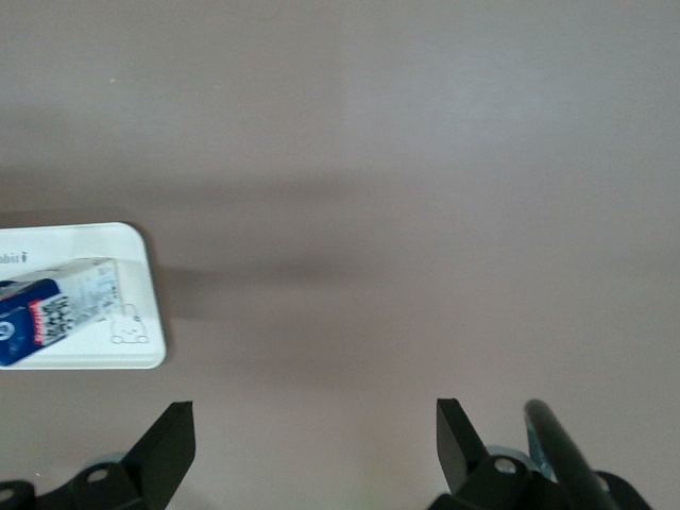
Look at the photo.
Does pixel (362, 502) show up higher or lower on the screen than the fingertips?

Lower

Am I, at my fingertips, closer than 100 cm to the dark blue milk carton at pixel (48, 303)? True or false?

True

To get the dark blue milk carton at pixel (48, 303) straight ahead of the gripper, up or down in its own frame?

Down

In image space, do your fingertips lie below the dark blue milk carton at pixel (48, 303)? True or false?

True

